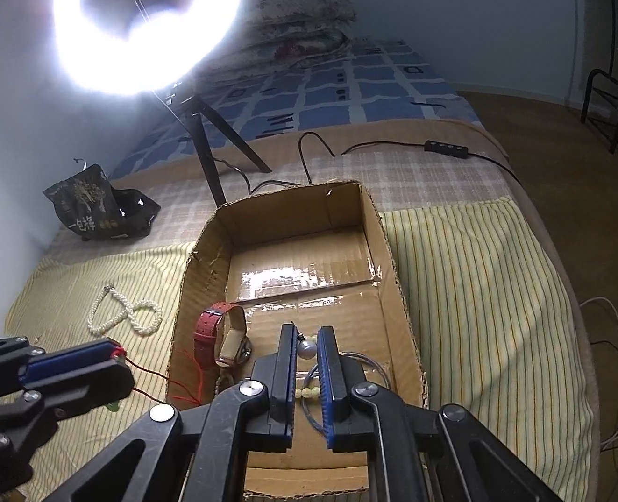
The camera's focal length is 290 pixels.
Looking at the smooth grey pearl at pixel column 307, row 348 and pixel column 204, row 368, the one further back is pixel column 204, row 368.
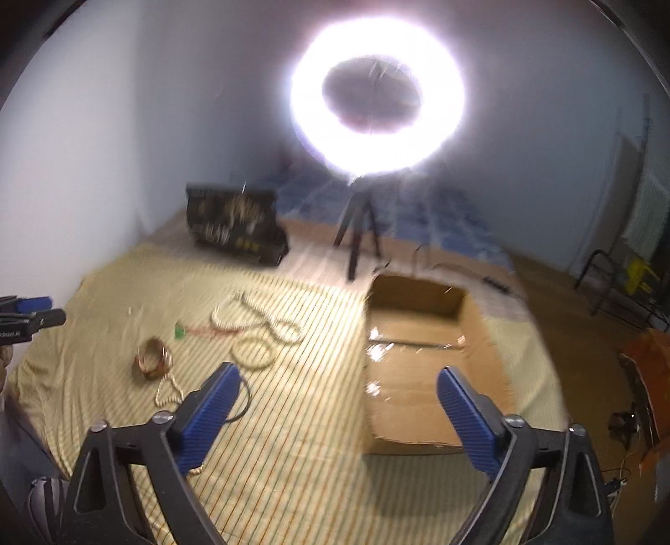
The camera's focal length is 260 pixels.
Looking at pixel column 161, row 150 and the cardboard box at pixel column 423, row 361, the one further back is pixel column 161, row 150.
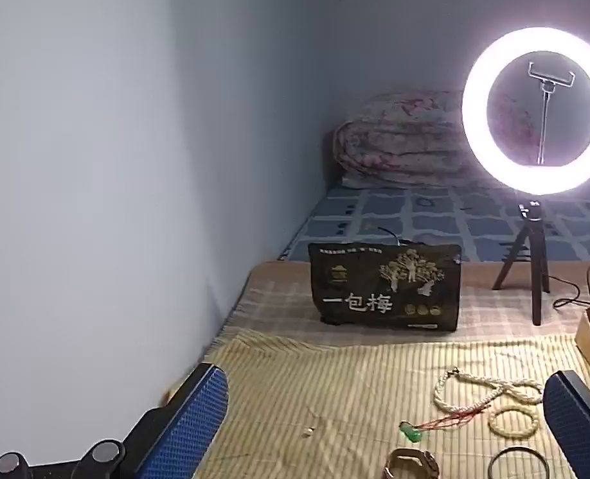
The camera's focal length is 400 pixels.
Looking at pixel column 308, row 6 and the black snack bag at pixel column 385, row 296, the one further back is pixel column 308, row 6.
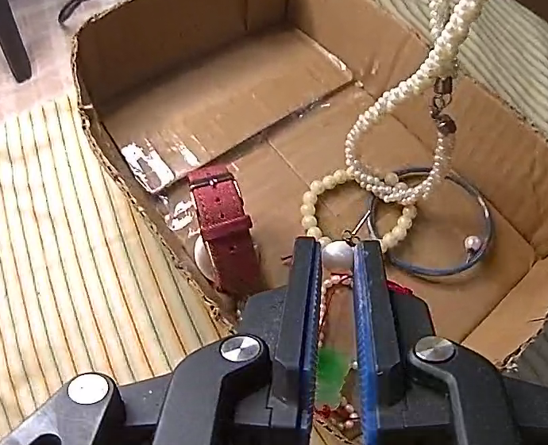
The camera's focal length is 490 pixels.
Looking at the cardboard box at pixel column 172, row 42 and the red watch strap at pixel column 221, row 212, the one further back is the cardboard box.
